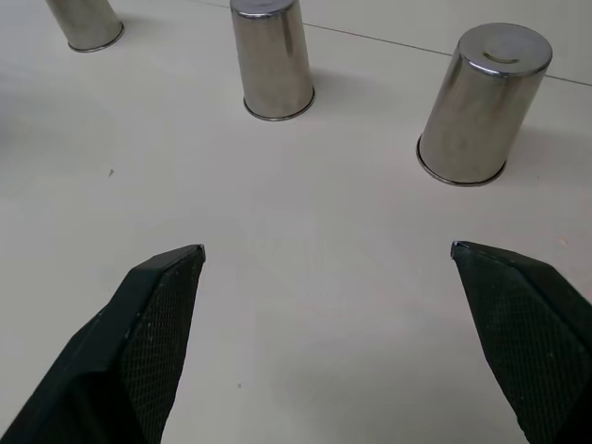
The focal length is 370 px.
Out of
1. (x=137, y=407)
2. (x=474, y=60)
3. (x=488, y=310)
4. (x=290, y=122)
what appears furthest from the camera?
(x=290, y=122)

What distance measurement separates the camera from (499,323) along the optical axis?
8.0cm

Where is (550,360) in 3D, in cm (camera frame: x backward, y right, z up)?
(-6.5, 4.5, -2.4)

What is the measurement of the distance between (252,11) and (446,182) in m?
0.168

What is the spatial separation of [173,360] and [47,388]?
0.025 metres

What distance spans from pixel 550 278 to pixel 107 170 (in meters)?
0.282

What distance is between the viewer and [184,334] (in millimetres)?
84

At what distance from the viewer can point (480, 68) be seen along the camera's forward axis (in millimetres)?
198

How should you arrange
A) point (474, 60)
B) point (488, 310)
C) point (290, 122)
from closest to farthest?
point (488, 310)
point (474, 60)
point (290, 122)

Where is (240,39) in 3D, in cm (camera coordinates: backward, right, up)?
(-25.0, -3.8, 12.4)

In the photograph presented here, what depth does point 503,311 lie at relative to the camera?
0.079 m

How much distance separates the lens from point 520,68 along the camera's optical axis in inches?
7.65

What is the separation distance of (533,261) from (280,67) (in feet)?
0.759

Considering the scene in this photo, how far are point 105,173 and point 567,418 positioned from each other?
29.0 centimetres

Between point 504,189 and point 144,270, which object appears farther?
point 504,189

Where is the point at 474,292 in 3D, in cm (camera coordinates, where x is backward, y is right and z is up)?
(-9.2, 4.4, -1.7)

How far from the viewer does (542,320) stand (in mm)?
67

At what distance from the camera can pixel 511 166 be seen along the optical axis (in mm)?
254

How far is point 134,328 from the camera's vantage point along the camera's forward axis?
0.200ft

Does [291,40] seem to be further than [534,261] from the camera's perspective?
Yes

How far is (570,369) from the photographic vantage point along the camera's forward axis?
0.061 m

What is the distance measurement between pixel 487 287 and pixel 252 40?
0.222m

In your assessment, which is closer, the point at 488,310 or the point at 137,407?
the point at 137,407
